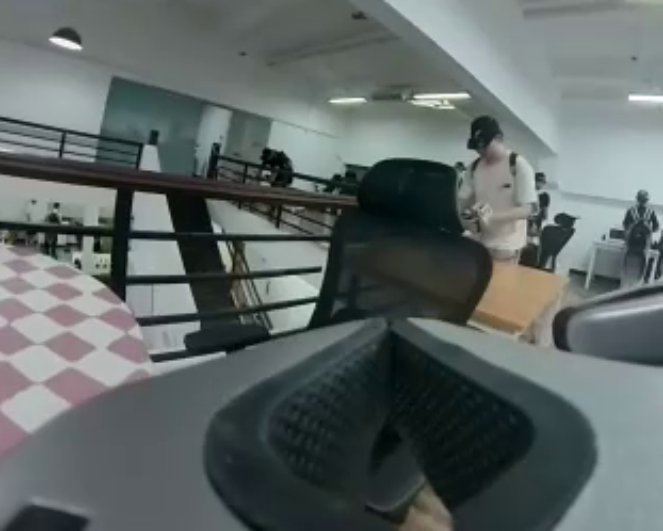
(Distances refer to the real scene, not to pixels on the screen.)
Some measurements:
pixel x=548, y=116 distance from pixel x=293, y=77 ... 5.59 m
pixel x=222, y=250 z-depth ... 6.25 m
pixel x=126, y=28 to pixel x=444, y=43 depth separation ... 2.55 m
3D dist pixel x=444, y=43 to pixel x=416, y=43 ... 0.21 m
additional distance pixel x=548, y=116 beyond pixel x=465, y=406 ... 3.67 m
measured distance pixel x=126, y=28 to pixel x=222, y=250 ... 4.49 m
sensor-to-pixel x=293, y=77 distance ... 6.61 m
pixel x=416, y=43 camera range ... 1.84 m
